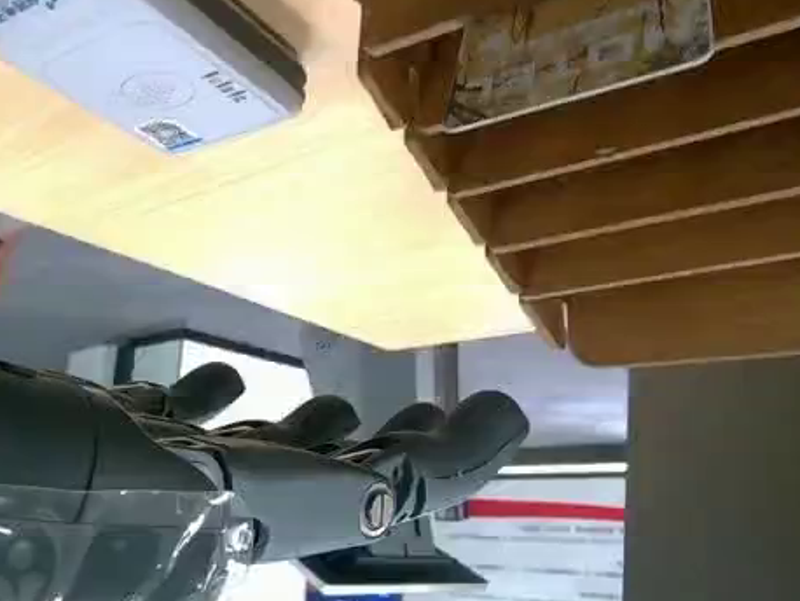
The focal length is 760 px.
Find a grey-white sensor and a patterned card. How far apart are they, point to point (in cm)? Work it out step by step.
Grey-white sensor: at (130, 35), depth ≈ 28.1 cm
Patterned card: at (582, 35), depth ≈ 15.6 cm
Offset in the image plane ≈ 13.1 cm
Depth offset = 28.1 - 15.6 = 12.5 cm
Straight-line distance = sqrt(offset in the image plane^2 + depth offset^2) = sqrt(13.1^2 + 12.5^2) = 18.1 cm
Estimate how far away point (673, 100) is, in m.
0.196
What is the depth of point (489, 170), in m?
0.222
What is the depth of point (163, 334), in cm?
367.6
